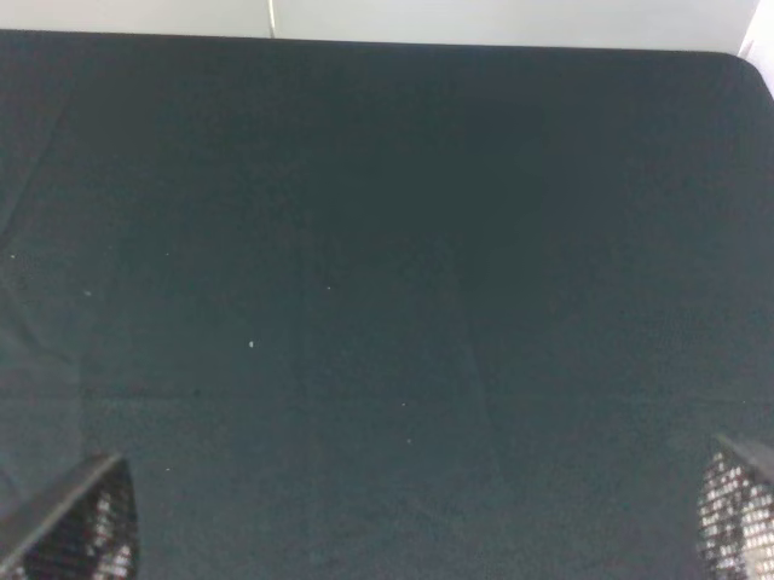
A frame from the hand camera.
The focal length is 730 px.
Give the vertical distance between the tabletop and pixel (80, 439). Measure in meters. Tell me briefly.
Its height is 0.000 m.

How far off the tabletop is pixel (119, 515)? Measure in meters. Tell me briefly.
It's 0.271 m up.

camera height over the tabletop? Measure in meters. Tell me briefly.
The camera is at 0.373 m.

